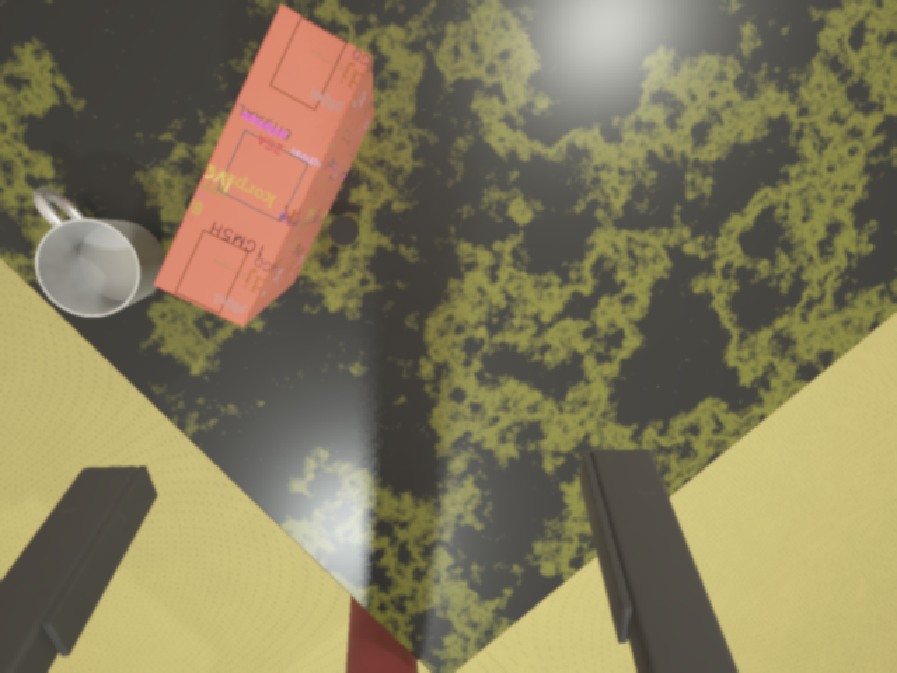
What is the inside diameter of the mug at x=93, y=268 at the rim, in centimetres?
Approx. 7.7 cm.
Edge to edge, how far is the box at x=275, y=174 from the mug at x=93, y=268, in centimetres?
Approx. 6.6 cm.
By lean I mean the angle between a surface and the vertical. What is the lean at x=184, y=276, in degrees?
Approx. 90 degrees.
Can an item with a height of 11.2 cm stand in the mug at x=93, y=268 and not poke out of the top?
No.
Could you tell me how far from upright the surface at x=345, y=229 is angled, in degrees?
Approx. 90 degrees.
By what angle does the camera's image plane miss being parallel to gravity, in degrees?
Approx. 77 degrees.
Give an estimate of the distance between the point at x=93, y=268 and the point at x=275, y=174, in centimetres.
Approx. 31.6 cm.
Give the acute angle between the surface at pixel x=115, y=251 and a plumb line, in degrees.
Approx. 90 degrees.
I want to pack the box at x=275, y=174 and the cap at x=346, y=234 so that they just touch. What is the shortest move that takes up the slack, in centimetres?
Approx. 0.8 cm.
